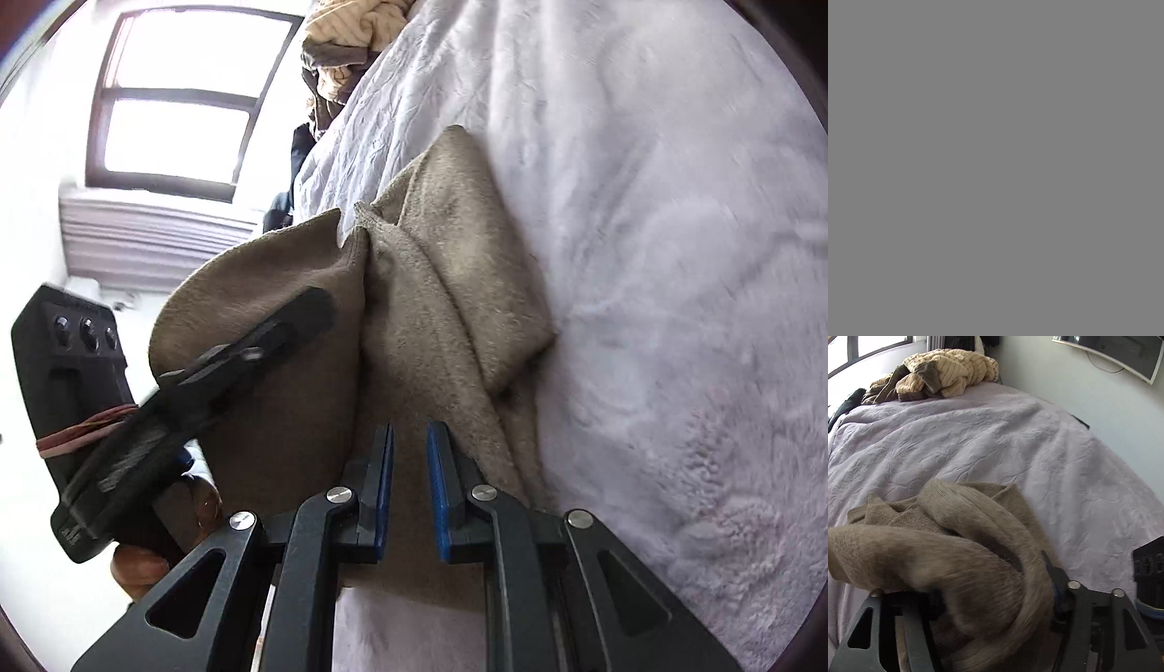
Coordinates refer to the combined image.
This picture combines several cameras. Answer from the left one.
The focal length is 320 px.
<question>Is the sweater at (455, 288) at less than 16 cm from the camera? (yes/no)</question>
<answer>Yes.</answer>
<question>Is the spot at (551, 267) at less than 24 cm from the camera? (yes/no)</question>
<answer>Yes.</answer>
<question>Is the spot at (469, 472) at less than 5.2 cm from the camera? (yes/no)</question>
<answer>No.</answer>
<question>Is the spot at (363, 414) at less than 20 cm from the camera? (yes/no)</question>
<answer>Yes.</answer>
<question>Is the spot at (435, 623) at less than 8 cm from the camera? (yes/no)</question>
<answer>No.</answer>
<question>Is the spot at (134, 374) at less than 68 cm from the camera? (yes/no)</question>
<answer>No.</answer>
